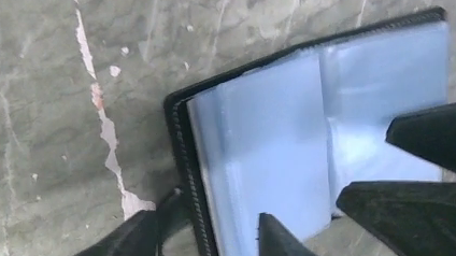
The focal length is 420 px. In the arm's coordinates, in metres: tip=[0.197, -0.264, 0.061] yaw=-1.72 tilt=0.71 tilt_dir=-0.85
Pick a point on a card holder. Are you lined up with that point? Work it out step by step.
Card holder: at (273, 133)
Where the gripper would land if lowered straight down: (179, 184)
Error right in the image ≈ 0.041 m
Error up in the image ≈ 0.020 m
Image right, in the arm's axes = (cos(yaw), sin(yaw)) = (cos(-1.72), sin(-1.72)) = (-0.149, -0.989)
Image up, in the arm's axes = (-sin(yaw), cos(yaw)) = (0.989, -0.149)
Move = error right × image right + error up × image up = 0.041 × (-0.149, -0.989) + 0.020 × (0.989, -0.149) = (0.014, -0.044) m
New position = tip + move = (0.197, -0.264) + (0.014, -0.044) = (0.211, -0.308) m
Length of the move = √(0.014² + (-0.044)²) = 0.046 m
Lined up (within 0.02 m)? 0.046 ≥ 0.02, so no
